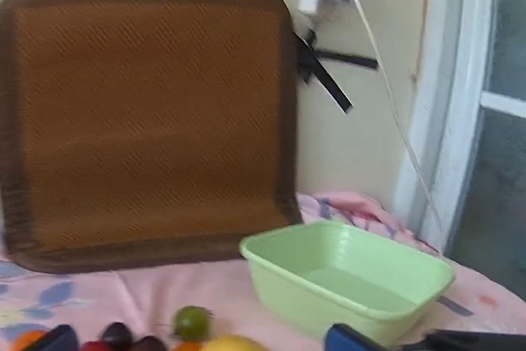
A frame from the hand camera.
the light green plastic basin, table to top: 0.053 m
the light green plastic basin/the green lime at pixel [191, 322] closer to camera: The green lime
